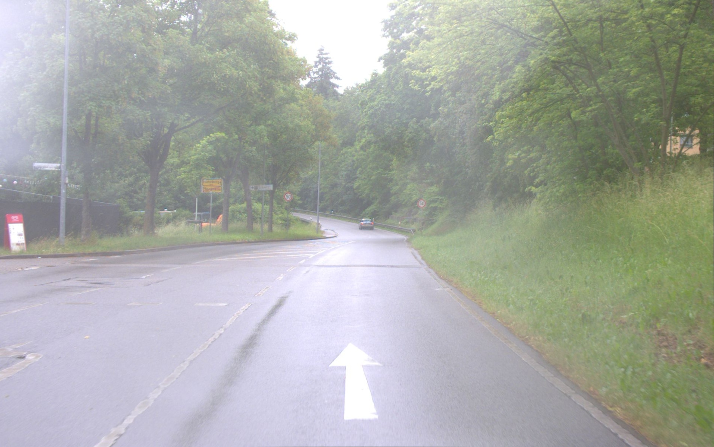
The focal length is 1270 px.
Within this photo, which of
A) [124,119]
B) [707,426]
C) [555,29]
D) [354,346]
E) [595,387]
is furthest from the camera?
[124,119]

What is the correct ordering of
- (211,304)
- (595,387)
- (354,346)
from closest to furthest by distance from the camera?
1. (595,387)
2. (354,346)
3. (211,304)

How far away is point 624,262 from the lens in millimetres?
23546

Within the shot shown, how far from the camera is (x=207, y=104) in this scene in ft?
170

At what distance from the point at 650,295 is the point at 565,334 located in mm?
5228

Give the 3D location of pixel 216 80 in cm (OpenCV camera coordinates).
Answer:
(-532, -530, 4906)

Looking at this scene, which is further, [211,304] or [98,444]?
[211,304]

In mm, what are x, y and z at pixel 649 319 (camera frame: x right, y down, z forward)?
(3882, 1305, 16768)

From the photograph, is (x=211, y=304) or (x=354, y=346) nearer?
(x=354, y=346)

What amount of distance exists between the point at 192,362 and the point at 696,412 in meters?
5.15

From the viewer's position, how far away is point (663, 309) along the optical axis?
16856 millimetres

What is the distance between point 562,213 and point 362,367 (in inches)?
1065

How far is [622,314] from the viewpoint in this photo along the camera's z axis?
1790cm

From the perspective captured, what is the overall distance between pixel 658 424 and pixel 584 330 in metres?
6.16

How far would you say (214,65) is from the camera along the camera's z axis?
49.7 meters

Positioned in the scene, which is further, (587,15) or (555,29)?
(555,29)

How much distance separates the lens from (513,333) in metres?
15.0

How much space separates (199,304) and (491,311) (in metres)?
4.31

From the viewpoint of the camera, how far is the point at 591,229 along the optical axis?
31402 millimetres

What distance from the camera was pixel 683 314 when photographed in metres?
16.2

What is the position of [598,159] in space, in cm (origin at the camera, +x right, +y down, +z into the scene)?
(678, -165, 3549)

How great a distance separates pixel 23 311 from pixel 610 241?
1483 cm

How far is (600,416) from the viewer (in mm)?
9181
